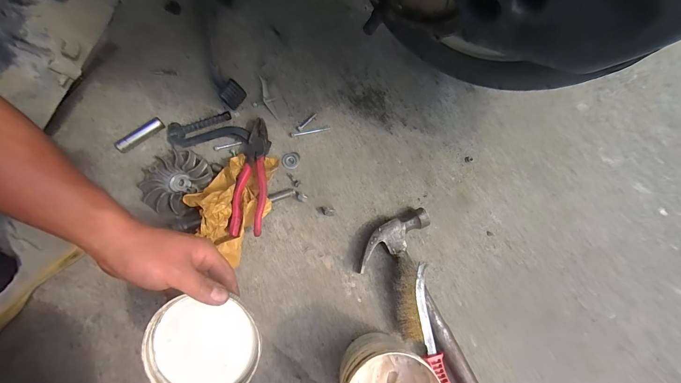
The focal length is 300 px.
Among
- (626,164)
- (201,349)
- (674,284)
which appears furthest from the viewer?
(626,164)

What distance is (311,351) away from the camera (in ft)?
1.506

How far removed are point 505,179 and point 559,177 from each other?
99 millimetres

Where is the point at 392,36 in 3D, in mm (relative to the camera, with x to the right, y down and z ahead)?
(94, -282, 551)

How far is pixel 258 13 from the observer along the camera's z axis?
1.849 feet

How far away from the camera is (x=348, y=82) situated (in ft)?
1.849

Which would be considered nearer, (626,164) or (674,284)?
(674,284)

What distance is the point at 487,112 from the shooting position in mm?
574

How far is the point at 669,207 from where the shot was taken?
0.545 metres

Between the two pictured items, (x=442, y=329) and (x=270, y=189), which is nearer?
(x=442, y=329)

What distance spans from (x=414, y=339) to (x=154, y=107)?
57.5 centimetres

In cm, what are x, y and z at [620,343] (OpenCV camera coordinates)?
(44.4, 24.2, 48.2)

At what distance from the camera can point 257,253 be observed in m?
0.486

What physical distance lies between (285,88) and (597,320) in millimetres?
649

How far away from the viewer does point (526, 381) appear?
1.533ft

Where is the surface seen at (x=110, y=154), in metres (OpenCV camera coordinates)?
(-0.383, -0.061, 0.507)

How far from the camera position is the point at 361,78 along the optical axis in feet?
1.874

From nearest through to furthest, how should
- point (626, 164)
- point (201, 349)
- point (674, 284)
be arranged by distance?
point (201, 349)
point (674, 284)
point (626, 164)

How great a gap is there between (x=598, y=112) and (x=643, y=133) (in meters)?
0.089

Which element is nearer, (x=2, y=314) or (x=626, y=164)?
(x=2, y=314)

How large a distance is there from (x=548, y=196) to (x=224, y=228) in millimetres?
557

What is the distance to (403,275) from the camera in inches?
17.76

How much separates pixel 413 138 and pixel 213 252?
1.268 feet
